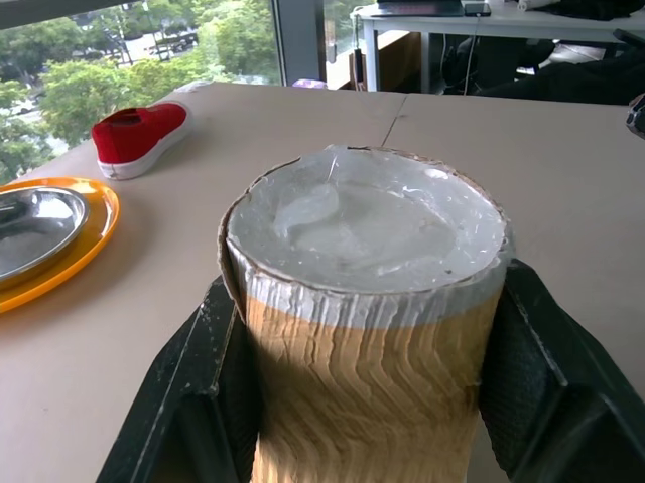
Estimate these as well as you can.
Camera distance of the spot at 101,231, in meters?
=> About 0.358 m.
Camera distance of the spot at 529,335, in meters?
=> About 0.063 m.
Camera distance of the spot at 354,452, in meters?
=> About 0.071 m.
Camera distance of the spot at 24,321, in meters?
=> About 0.289 m.
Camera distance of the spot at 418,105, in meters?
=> About 0.564 m.
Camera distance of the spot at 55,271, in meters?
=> About 0.321 m.
